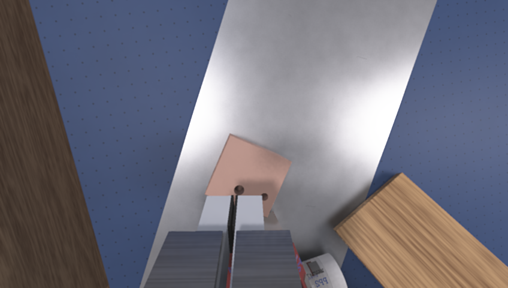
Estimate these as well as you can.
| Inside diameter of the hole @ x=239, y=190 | 0.9 cm |
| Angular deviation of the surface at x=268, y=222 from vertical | 0° |
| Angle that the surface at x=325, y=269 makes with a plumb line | 28° |
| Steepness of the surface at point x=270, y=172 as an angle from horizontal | 0° |
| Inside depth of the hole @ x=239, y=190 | 1.2 cm |
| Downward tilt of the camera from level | 81° |
